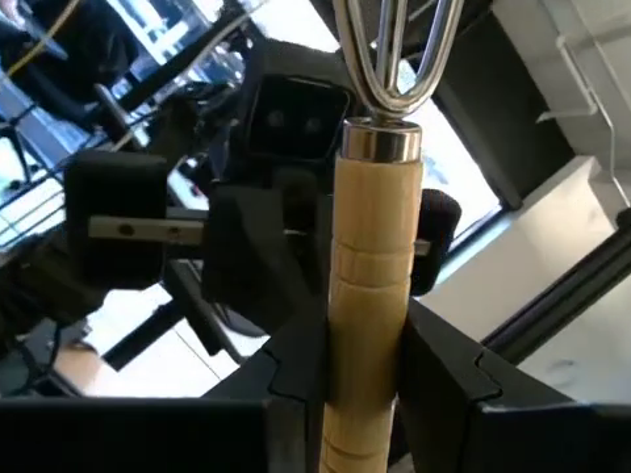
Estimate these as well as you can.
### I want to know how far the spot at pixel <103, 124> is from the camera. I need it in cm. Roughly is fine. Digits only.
112

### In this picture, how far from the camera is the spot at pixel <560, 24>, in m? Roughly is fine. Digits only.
2.63

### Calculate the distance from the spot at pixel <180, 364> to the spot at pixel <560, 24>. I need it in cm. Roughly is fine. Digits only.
308

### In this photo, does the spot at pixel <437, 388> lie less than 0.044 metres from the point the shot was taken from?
no

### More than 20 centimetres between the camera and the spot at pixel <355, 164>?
no

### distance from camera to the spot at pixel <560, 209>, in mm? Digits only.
3253

